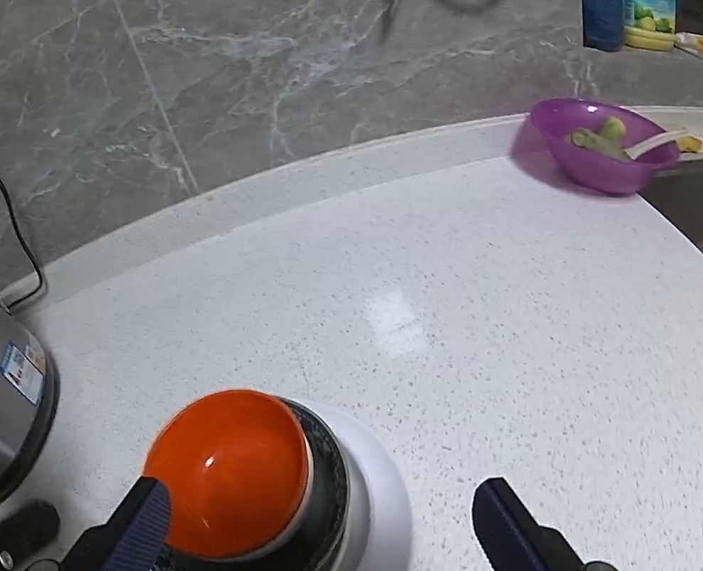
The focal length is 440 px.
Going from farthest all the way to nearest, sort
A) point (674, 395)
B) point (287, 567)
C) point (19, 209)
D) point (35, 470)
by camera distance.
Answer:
point (19, 209)
point (35, 470)
point (674, 395)
point (287, 567)

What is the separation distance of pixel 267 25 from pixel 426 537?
526mm

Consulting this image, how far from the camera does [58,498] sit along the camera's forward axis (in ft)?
1.044

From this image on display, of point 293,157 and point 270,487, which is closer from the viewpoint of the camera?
point 270,487

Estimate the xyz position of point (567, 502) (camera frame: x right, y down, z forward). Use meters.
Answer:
(0.161, 0.149, 0.257)

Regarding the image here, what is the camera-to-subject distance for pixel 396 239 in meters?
0.500

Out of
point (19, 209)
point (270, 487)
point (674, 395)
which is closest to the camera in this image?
point (270, 487)

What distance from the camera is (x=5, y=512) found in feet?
1.003

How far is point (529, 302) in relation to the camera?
15.76 inches

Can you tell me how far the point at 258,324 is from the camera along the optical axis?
44.0 cm

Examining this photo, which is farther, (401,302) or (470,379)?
(401,302)

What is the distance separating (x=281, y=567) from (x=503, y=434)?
195mm

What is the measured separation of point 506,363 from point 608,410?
0.328 feet

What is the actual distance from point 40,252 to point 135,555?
1.969 ft

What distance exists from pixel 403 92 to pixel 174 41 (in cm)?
29.0

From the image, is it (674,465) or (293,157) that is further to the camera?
(293,157)

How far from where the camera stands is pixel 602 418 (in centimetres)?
29.9

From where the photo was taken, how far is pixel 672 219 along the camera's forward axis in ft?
1.581

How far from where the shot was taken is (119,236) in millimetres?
536

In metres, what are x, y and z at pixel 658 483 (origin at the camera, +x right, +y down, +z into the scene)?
(0.242, 0.138, 0.247)

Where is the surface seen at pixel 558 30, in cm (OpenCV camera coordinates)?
(30.8, -39.0, 51.0)

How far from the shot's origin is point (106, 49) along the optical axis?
38.7 cm

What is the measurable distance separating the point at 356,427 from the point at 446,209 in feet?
1.029
